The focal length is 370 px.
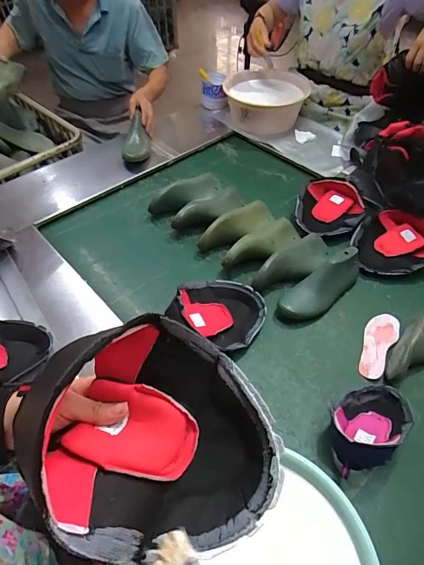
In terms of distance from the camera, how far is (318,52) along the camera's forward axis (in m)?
1.365

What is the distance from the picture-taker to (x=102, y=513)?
0.957 feet

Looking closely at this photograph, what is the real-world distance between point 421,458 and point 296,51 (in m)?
1.457

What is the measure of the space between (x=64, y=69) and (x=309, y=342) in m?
1.241

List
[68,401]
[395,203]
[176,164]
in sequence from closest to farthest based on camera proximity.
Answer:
[68,401] → [395,203] → [176,164]

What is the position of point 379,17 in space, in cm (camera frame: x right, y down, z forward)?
(55.3, -87.9, 121.2)

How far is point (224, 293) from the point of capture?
2.810 ft

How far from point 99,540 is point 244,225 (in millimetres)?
782

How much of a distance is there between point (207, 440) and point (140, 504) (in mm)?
81

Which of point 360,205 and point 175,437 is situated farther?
point 360,205

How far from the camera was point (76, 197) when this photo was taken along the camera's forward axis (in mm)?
1091

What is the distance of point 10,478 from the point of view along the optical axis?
0.603 meters

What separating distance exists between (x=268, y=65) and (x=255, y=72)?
0.207 ft

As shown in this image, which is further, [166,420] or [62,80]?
[62,80]

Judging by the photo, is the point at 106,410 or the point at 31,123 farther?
the point at 31,123

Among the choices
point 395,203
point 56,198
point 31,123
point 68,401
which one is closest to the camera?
point 68,401

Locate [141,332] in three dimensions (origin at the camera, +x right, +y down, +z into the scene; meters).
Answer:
(-0.066, 0.047, 0.341)

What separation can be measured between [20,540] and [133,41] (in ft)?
4.639

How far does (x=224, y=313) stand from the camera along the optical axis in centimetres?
82.7

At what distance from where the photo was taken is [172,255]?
987 millimetres

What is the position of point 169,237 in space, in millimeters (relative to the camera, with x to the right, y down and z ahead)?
(-117, -125, 1014)

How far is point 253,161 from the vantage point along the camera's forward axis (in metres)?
1.254

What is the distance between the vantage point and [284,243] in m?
0.941
